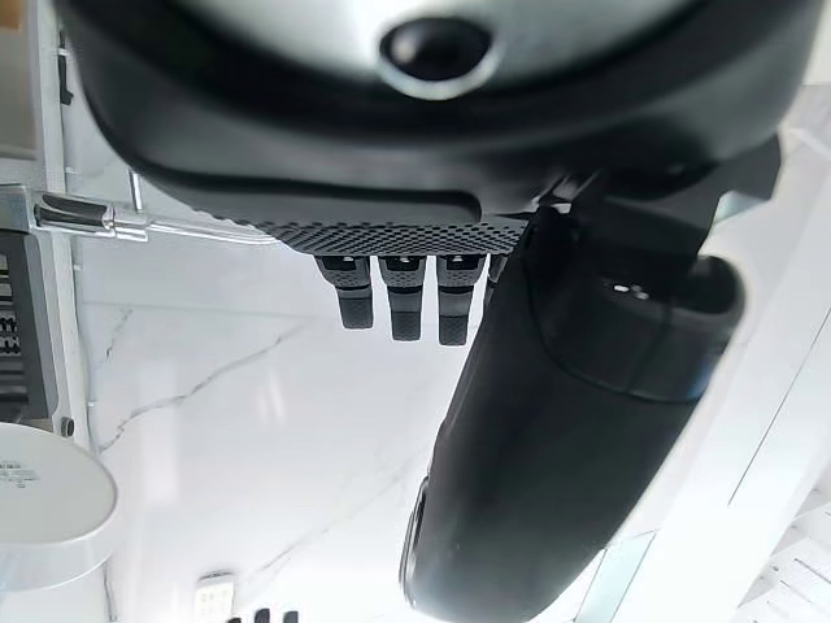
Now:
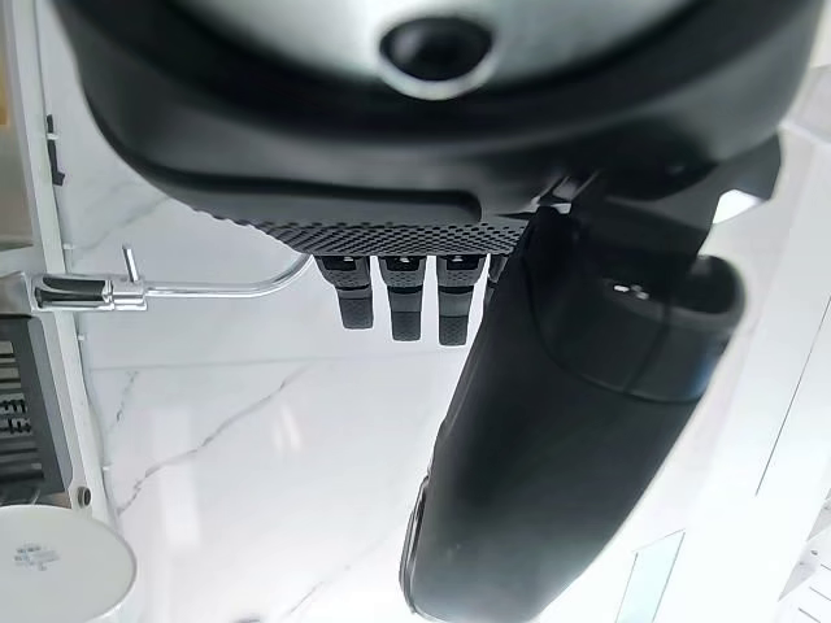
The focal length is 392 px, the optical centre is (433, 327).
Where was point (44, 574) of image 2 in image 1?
[23, 491]
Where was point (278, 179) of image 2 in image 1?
on the gripper
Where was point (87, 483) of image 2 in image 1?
[71, 415]
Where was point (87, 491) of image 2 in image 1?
[71, 422]
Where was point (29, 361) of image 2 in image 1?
[22, 279]
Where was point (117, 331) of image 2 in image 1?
[114, 265]
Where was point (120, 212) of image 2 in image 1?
hidden
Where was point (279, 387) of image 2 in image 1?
[274, 343]
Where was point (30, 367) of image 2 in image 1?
[23, 286]
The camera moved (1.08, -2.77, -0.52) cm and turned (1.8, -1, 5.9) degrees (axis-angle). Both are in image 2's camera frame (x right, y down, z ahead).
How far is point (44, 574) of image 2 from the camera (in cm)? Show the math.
Match in image 1: (23, 491)
Lens distortion: too large to triangulate
Depth ≈ 31.7 cm
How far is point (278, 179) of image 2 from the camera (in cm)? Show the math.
Match in image 1: it moves with the camera, so can't triangulate
Depth ≈ 5.7 cm
